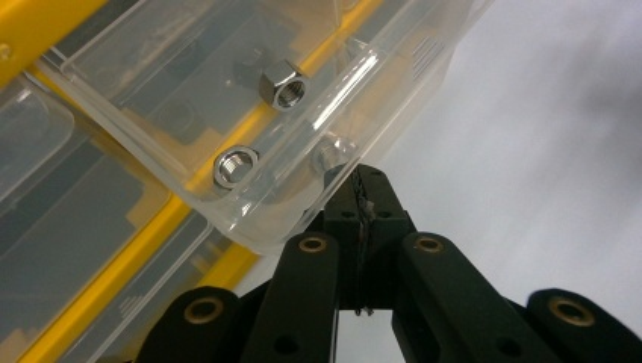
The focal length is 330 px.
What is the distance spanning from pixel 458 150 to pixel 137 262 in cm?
24.6

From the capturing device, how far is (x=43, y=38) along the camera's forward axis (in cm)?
7.7

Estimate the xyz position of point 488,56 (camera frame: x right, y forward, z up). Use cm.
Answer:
(15.8, 30.9, 11.8)

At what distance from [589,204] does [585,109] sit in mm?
87

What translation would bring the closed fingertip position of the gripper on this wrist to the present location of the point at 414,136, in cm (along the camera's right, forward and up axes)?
(7.1, 17.3, 4.7)

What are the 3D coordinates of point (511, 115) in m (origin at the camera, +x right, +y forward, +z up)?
(0.165, 0.284, 0.058)

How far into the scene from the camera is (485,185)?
10.41 inches

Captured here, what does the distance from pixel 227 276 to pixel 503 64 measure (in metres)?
0.303

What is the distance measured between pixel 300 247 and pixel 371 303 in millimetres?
27

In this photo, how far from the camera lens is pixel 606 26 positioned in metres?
0.308

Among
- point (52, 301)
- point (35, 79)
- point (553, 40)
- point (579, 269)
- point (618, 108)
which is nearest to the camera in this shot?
point (35, 79)

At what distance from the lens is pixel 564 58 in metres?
0.300

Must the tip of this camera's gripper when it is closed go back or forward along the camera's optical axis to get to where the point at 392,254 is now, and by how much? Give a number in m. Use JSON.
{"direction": "back", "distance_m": 0.030}

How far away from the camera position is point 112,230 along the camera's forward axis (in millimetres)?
144

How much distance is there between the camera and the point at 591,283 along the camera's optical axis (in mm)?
231

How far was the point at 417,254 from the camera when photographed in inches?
2.81

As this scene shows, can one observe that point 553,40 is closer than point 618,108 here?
No

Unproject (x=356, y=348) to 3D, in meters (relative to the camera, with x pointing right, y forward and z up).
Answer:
(0.025, 0.231, -0.118)

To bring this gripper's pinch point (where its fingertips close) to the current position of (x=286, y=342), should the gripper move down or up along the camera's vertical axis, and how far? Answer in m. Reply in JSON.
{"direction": "down", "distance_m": 0.018}

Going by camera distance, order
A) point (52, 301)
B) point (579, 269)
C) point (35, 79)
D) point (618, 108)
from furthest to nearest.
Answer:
point (618, 108)
point (579, 269)
point (52, 301)
point (35, 79)

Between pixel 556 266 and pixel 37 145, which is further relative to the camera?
pixel 556 266

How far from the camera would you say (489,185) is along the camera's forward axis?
0.866 feet

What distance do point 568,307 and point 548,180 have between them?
0.805 ft

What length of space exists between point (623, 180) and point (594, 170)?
0.021 m

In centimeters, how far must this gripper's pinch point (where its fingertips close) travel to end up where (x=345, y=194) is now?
1.7

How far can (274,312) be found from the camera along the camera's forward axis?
0.055m

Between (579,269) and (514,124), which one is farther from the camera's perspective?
(514,124)
